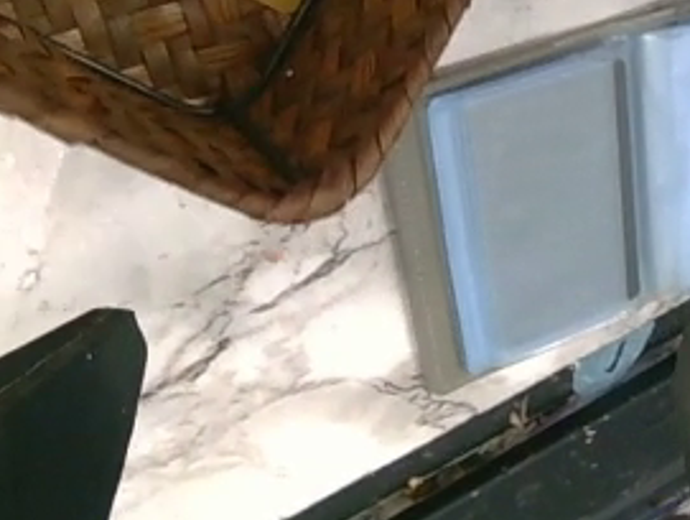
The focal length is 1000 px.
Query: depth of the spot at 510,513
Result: It's roughly 369mm from the lens.
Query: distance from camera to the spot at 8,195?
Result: 256mm or so.
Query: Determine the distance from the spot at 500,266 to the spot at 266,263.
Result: That's roughly 72mm.
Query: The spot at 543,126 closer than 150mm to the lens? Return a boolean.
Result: False
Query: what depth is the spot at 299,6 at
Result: It's roughly 255mm from the lens.
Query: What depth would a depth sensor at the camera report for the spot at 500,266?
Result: It's roughly 306mm from the lens.
